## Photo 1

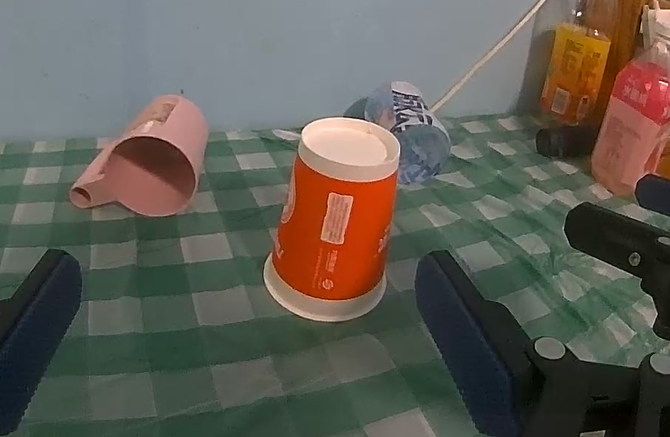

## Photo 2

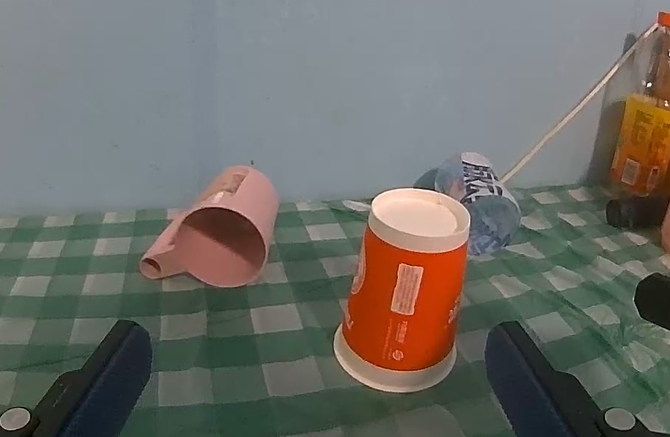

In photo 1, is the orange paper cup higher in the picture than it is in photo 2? yes
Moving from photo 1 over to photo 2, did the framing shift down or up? up
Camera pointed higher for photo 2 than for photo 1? yes
